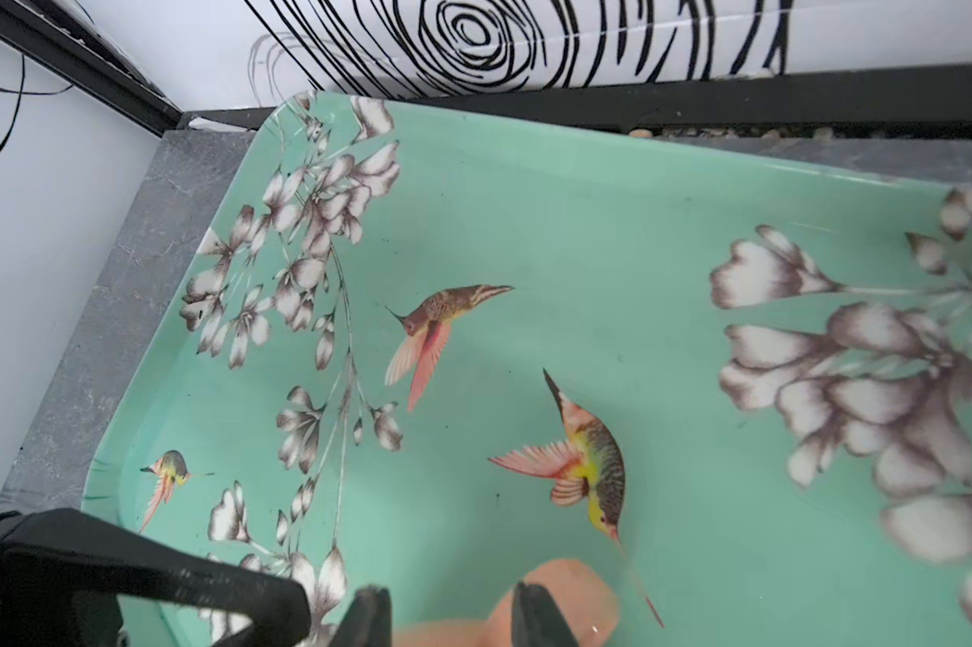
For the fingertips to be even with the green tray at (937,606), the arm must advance 0.02m.
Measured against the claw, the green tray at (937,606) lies right.
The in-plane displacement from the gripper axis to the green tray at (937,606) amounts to 0.12m to the right and 0.03m down.
